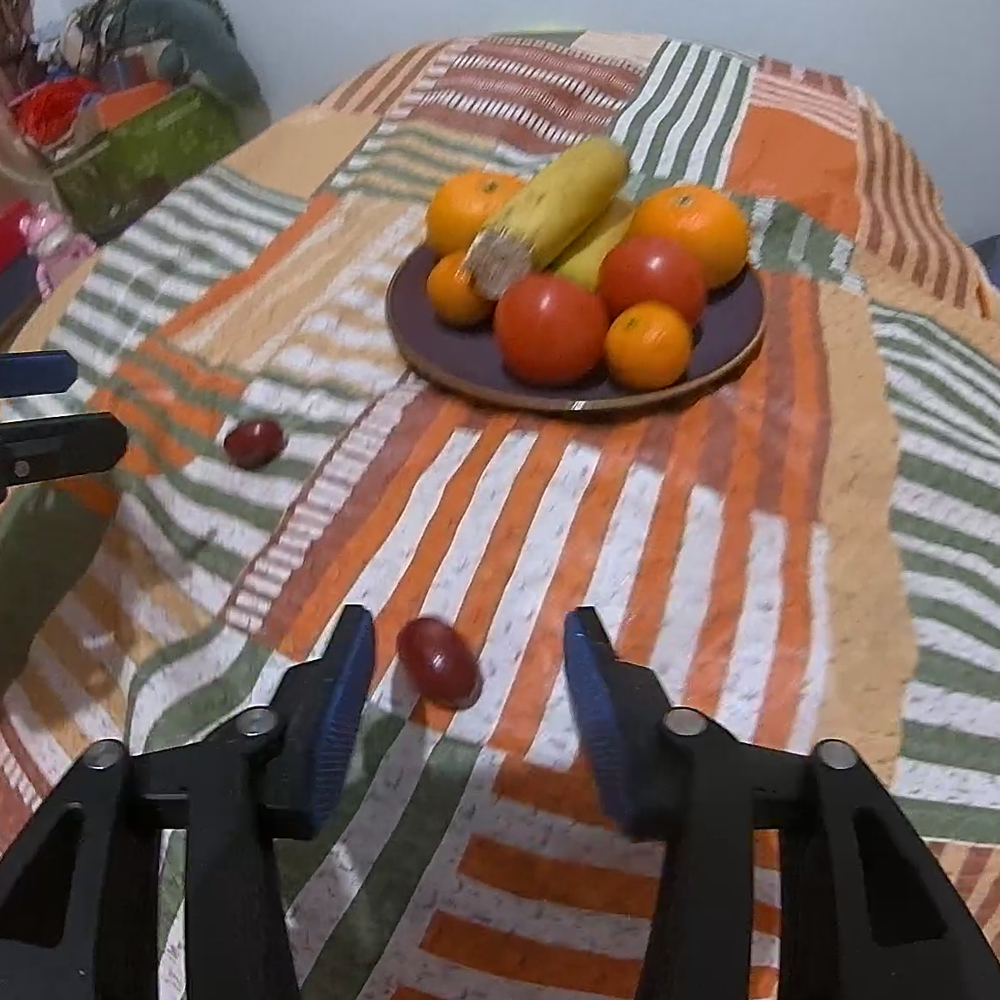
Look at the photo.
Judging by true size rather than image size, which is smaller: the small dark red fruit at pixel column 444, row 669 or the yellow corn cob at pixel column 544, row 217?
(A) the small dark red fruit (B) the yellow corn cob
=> (A)
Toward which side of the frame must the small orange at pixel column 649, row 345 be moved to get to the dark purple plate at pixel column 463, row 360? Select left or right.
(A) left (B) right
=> (A)
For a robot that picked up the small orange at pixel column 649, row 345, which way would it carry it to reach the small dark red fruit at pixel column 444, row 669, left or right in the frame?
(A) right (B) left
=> (B)
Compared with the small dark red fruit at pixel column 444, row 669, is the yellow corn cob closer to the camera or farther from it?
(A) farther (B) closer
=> (A)
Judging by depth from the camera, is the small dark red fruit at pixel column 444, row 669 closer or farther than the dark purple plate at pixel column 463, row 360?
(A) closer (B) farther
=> (A)
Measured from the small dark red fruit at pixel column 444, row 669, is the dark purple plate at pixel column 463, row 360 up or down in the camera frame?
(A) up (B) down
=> (A)
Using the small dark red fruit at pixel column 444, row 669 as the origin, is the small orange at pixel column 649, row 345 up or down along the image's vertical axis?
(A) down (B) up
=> (B)
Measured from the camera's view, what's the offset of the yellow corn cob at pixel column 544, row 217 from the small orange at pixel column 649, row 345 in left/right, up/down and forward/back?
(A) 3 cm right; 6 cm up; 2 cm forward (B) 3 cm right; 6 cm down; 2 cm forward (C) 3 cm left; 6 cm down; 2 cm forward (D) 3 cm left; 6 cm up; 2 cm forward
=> (D)
